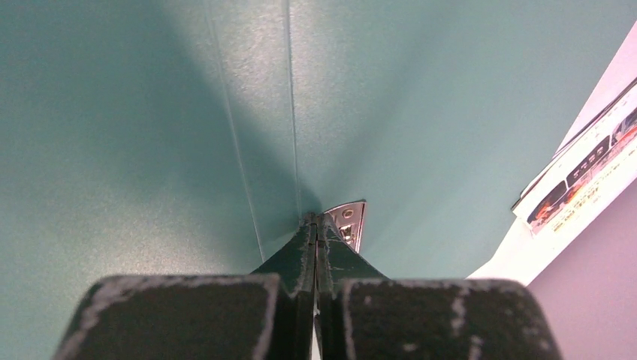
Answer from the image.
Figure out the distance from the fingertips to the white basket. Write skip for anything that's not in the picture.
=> skip
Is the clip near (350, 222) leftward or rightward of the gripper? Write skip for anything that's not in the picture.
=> right
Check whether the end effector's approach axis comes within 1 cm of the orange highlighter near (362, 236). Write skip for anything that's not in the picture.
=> skip
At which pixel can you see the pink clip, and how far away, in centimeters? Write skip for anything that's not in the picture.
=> skip
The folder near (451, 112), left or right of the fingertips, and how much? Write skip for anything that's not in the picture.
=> Close to 6.5 cm right.
